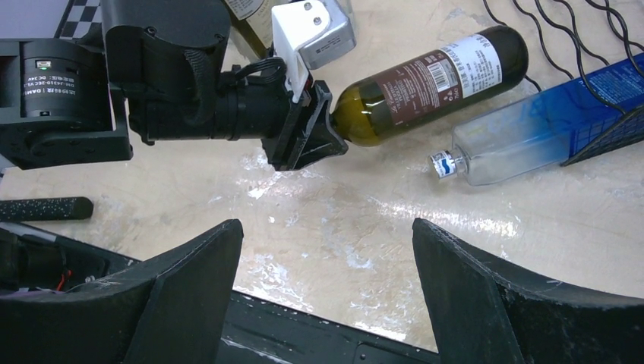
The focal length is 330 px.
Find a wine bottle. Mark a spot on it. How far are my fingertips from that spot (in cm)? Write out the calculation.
Where the fingertips would meet: pixel (323, 244), depth: about 14.8 cm
Wine bottle: pixel (468, 71), depth: about 33.4 cm
Ahead = object depth - fingertip depth = 33.4 - 14.8 = 18.6 cm
Right of the fingertips: about 14.5 cm
Down from the fingertips: about -14.4 cm
Total distance = sqrt(ahead^2 + right^2 + down^2) = sqrt(18.6^2 + 14.5^2 + (-14.4)^2) = 27.6 cm
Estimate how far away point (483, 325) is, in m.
0.082
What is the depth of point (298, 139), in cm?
30.2
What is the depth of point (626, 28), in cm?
40.2
